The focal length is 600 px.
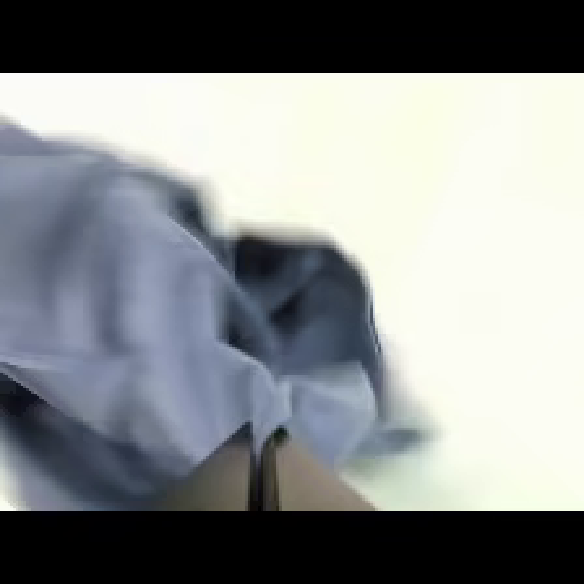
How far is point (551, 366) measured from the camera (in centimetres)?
33.3

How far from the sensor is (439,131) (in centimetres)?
36.2

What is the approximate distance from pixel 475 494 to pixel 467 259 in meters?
0.14

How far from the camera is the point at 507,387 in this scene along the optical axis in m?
0.34

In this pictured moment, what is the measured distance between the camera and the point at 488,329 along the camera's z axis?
351 millimetres

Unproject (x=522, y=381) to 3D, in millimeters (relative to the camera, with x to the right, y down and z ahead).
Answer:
(153, 33, 341)

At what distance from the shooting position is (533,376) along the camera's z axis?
0.34 meters

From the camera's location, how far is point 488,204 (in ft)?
1.13

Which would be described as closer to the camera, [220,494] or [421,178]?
[220,494]

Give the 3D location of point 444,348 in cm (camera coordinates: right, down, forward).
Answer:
(11.6, 1.4, 36.2)

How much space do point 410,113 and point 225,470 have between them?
298 mm

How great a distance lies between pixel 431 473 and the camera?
35.5 cm

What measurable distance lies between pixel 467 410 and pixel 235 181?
235 millimetres

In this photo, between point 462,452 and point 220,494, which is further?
point 462,452

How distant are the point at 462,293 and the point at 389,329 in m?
0.05

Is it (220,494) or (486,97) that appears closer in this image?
(220,494)

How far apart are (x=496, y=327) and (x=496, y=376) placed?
2.9cm

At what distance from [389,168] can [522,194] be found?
8.2 centimetres

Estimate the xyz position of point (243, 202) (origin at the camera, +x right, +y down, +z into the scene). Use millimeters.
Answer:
(-7, -92, 449)

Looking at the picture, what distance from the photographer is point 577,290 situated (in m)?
0.32

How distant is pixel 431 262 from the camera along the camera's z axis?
36.8 cm
